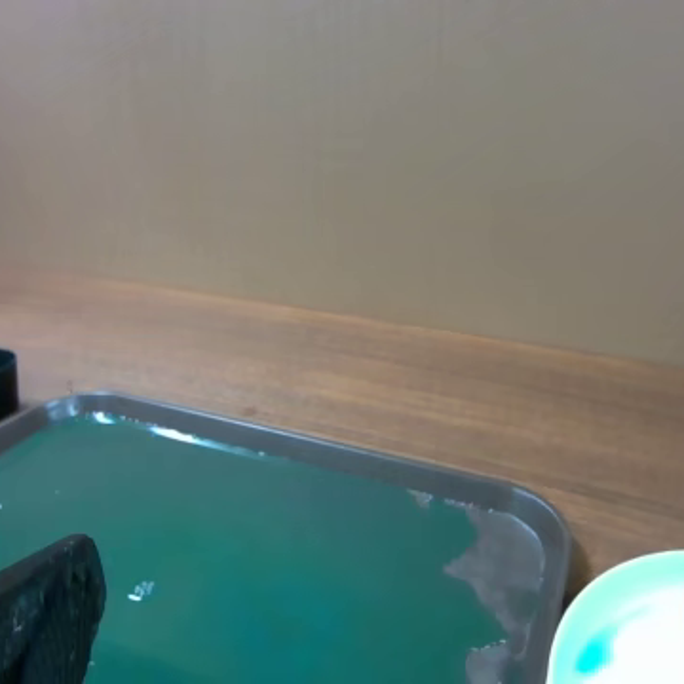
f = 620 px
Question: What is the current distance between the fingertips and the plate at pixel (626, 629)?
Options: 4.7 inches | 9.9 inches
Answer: 9.9 inches

